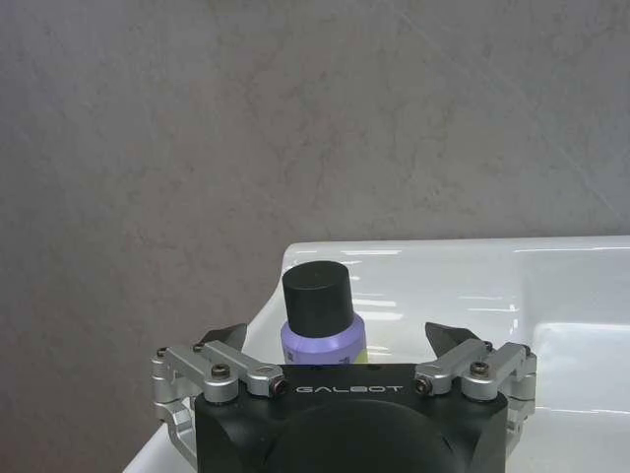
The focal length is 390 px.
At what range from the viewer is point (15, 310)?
0.588 m

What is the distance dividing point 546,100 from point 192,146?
0.315 meters

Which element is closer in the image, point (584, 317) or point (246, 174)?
point (584, 317)

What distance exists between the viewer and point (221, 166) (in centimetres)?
38.9

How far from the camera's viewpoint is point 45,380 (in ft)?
2.090

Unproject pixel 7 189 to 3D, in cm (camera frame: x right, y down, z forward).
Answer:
(-40.2, -6.8, 49.4)

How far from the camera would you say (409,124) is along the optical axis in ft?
1.048

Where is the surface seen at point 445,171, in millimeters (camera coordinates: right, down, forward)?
(107, -59, 325)

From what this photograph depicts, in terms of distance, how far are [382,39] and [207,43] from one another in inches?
6.24

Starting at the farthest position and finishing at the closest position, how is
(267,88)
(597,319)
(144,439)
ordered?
(144,439)
(267,88)
(597,319)

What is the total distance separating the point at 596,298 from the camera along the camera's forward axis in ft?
0.954

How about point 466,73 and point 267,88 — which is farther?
point 267,88

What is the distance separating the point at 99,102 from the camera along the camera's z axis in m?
0.405

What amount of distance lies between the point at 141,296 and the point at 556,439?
45.9 centimetres

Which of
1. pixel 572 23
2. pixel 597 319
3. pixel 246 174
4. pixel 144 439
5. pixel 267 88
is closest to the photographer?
pixel 572 23

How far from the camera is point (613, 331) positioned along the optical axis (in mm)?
289

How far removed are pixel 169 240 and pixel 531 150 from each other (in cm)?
37.5

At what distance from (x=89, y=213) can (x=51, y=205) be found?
58 mm

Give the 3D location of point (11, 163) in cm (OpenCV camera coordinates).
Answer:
(-38.1, -9.8, 47.5)

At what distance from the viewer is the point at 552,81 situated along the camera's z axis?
0.914 ft

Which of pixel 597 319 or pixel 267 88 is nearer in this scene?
pixel 597 319

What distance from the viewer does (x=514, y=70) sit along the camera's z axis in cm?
28.3

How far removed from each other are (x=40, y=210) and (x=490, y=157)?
0.528m
